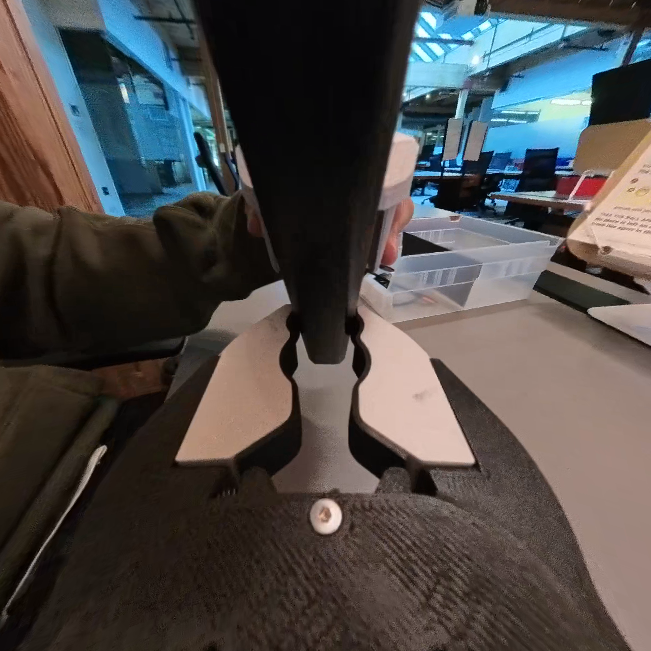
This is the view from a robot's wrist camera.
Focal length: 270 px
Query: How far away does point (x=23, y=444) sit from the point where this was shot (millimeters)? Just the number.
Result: 177
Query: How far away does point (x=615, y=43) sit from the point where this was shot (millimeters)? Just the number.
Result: 4886
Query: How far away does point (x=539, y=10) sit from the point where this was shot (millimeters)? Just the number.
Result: 4352
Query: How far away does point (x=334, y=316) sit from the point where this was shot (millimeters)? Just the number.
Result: 103
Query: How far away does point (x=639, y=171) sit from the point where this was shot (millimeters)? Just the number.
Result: 341
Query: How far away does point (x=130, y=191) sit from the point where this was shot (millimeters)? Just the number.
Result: 4723
